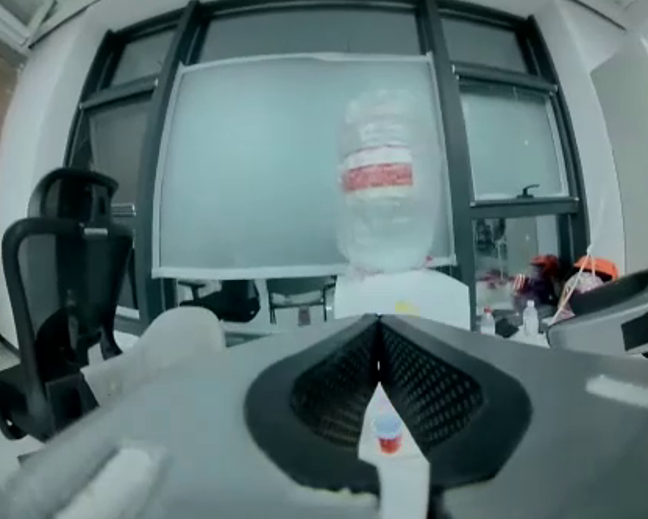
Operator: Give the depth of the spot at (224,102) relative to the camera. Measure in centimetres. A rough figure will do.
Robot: The camera is 113 centimetres from the spot at (224,102).
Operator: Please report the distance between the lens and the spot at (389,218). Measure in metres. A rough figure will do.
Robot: It's 0.50 metres away.
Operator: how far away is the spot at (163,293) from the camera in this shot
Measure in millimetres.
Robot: It's about 1287 millimetres away.
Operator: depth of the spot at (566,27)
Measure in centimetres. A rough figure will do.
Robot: 51 centimetres or so.
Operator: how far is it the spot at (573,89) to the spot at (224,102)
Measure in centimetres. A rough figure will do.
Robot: Best guess: 219 centimetres.
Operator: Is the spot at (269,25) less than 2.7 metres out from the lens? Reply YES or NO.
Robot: YES
